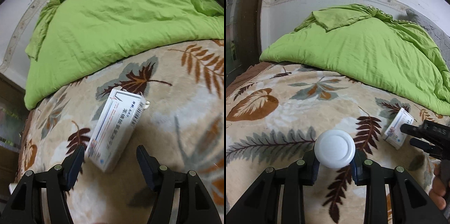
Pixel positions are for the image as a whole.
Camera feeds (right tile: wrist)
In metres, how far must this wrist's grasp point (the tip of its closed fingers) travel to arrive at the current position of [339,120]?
0.086

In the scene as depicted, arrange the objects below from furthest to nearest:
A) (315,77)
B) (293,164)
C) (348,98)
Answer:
(315,77)
(348,98)
(293,164)

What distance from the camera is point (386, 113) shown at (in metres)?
0.279

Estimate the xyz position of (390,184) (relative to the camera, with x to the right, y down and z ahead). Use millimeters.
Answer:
(43, 57, 62)

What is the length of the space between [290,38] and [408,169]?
61.9 cm

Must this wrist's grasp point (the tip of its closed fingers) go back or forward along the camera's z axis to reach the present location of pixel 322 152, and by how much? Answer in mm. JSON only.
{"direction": "back", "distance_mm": 61}

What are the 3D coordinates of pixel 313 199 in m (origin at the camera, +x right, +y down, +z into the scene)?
(-0.033, 0.120, 0.107)

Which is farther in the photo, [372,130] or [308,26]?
[308,26]

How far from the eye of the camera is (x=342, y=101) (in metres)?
0.255

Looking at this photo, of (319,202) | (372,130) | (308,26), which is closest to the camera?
(319,202)

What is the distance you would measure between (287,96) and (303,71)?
0.152 metres

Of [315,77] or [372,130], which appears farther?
[315,77]

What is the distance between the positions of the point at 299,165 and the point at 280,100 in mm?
213

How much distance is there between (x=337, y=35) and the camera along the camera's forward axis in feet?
1.148

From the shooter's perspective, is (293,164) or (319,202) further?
(319,202)

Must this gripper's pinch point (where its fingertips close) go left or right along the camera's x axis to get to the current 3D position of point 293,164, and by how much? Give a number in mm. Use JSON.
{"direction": "left", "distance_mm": 32}

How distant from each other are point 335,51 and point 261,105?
31.3 cm

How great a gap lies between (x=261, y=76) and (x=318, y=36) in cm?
27.4

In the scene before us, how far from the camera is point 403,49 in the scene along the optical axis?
0.385m

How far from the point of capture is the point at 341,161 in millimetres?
68

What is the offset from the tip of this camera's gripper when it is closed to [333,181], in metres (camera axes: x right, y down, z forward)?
(-0.001, 0.066, 0.003)

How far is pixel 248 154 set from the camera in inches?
5.01

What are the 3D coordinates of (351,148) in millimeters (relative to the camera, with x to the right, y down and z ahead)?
(10, 27, 73)

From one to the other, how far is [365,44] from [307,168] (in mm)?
442

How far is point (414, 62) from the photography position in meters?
0.387

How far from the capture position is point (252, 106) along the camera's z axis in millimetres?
198

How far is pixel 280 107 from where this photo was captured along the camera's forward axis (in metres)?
0.223
